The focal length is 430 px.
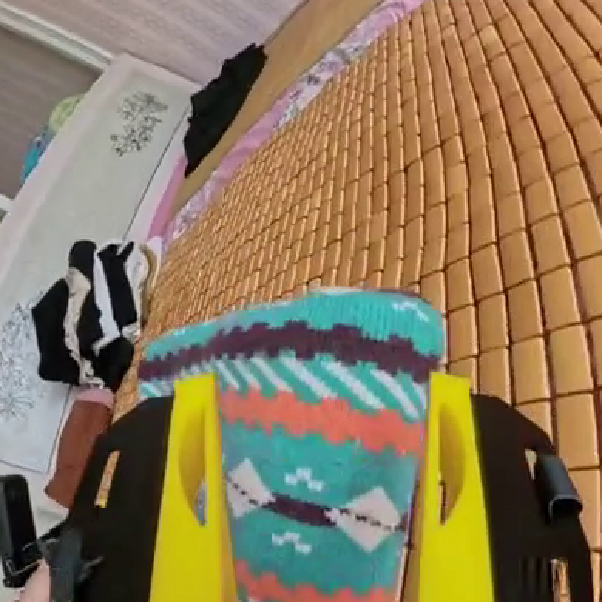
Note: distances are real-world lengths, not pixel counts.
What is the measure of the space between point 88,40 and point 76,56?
109 mm

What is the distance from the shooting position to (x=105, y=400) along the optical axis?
3.948ft

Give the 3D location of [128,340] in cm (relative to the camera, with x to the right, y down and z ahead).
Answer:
(-51.6, 10.6, 124.1)

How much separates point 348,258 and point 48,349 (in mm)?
1073

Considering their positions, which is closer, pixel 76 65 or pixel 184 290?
pixel 184 290

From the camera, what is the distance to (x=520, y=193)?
1.065 feet

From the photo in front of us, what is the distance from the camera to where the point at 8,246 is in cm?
143.9

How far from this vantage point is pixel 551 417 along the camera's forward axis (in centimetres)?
22.7

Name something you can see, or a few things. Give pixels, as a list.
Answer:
- sweater (321,483)

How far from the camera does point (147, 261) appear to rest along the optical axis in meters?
1.417

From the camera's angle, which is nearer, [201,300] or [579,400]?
[579,400]

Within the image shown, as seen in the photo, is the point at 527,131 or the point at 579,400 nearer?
the point at 579,400

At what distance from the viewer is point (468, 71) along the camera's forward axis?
0.469 metres

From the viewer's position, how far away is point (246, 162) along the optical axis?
1.066 metres

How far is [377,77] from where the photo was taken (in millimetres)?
666

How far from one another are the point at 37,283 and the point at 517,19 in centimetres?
161.0

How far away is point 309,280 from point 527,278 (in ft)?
1.010

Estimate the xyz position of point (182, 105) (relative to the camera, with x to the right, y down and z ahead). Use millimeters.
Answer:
(-590, -988, 2058)
